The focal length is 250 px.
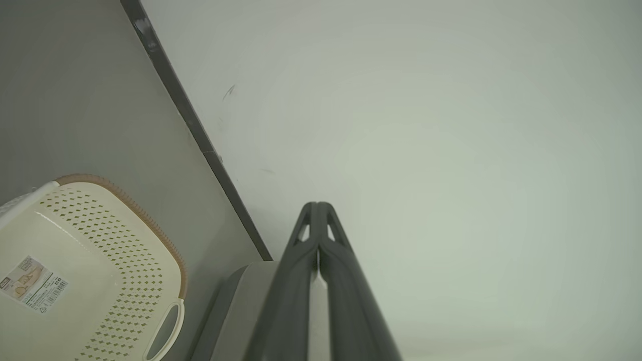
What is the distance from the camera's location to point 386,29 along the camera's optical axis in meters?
0.355

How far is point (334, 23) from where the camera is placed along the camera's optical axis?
14.39 inches

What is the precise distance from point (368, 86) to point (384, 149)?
4.67 inches

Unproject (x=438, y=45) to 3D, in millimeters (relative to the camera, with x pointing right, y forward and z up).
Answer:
(172, 350, 215)

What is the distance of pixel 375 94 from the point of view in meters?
0.405

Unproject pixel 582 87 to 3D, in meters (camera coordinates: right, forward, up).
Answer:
(0.413, 0.358, 0.165)

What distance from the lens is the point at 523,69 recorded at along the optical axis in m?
0.354

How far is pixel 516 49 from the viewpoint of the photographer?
0.343 metres

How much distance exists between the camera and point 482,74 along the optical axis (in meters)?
0.360

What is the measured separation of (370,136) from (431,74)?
0.448 ft

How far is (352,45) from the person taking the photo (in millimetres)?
372

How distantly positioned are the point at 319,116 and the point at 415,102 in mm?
166

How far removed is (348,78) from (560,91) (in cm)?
33.8

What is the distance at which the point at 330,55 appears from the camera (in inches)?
15.29

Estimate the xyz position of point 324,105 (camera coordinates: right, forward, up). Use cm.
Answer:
(0.6, 43.3, 15.5)

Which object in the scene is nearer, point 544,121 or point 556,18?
point 556,18

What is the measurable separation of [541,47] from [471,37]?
110mm

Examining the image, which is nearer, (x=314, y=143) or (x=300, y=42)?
(x=300, y=42)

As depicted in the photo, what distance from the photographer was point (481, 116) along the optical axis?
389 mm

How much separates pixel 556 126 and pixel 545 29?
0.515 ft

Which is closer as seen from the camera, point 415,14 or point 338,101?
point 415,14
